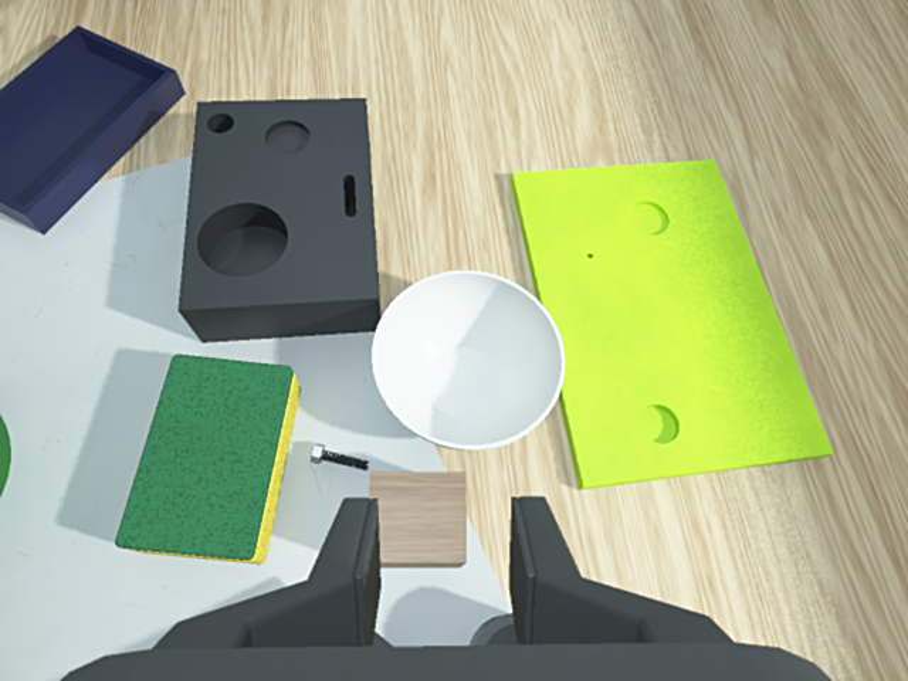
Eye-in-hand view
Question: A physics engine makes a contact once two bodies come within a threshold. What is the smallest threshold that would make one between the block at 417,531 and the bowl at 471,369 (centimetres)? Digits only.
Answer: 1.0

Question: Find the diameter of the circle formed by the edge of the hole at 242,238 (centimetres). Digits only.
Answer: 4.8

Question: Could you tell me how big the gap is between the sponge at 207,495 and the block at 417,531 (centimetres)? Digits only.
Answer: 4.7

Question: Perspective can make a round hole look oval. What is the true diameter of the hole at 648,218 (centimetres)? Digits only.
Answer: 2.7

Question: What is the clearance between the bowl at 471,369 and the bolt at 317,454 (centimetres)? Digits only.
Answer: 3.0

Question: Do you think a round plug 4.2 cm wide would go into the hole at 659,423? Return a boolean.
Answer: false

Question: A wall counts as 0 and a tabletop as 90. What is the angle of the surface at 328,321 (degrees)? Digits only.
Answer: 0

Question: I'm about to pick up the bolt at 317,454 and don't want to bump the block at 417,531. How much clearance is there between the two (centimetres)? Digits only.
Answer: 0.8

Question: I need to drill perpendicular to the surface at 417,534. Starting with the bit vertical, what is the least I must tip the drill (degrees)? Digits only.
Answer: 0

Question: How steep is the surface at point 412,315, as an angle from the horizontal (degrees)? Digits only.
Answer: 61

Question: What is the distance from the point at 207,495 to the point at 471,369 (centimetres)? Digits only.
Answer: 15.1

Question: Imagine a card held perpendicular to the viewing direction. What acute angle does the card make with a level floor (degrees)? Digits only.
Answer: 25

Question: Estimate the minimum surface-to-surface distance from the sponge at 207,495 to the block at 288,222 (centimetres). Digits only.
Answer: 2.0

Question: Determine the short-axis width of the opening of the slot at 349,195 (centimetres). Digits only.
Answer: 0.7

